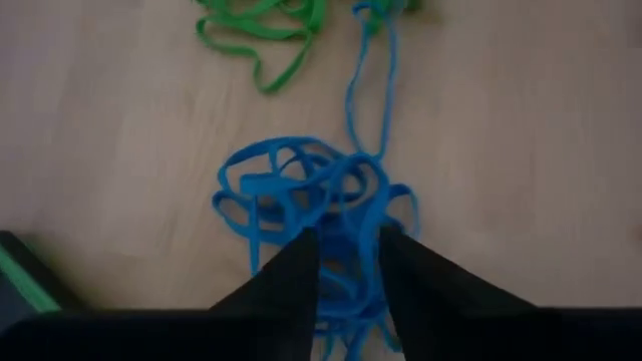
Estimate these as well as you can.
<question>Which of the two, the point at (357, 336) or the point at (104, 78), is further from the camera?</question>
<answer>The point at (104, 78) is more distant.</answer>
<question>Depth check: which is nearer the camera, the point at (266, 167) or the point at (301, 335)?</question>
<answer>The point at (301, 335) is nearer.</answer>
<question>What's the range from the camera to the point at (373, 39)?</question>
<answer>About 17.0 cm from the camera.</answer>
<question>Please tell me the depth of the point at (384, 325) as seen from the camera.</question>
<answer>Roughly 14.2 cm.</answer>
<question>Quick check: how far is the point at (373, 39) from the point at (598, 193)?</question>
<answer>My estimate is 12.8 cm.</answer>
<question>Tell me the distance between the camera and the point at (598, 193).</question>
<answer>I'd say 14.4 cm.</answer>
